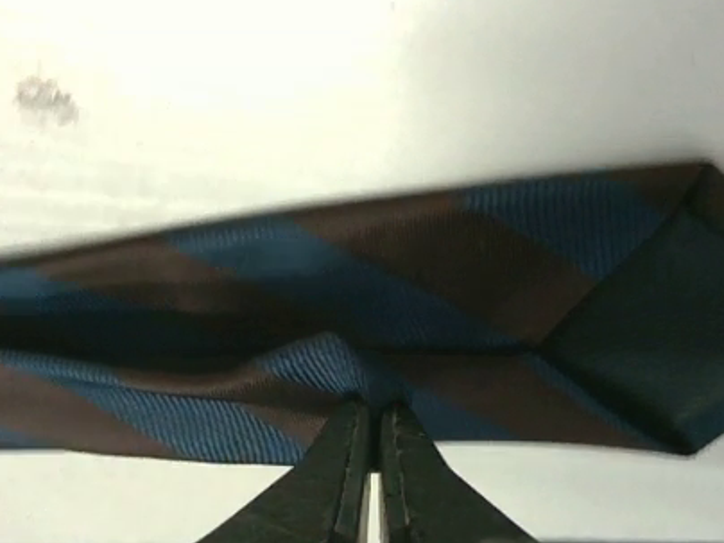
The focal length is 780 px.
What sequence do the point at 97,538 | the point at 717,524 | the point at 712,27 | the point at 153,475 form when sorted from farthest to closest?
the point at 97,538
the point at 153,475
the point at 717,524
the point at 712,27

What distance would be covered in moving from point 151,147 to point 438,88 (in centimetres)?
5.5

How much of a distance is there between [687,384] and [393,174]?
0.242 feet

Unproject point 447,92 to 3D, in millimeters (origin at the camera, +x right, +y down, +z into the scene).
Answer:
(14, -29, 130)

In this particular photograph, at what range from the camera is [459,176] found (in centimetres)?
13.9

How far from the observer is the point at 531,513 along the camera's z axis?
0.652 ft

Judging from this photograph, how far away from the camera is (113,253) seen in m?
0.162

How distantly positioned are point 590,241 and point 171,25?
8.1 centimetres

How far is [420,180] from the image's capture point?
0.141 m

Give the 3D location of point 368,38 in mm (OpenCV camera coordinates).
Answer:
(1, -37, 127)

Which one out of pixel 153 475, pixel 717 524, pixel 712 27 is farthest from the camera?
pixel 153 475

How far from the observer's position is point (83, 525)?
242mm

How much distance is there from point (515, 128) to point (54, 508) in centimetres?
18.8

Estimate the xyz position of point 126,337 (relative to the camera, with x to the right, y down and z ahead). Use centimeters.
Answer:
(-5.2, 1.5, 17.2)

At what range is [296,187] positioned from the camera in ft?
0.482

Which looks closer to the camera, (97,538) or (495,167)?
(495,167)

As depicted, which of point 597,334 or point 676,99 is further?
point 597,334

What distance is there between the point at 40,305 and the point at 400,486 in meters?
0.108

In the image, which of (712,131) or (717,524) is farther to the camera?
(717,524)

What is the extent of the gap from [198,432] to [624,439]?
0.093m

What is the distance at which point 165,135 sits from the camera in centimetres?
14.5

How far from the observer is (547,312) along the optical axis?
0.496 ft

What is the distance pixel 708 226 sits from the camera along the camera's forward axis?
133 millimetres
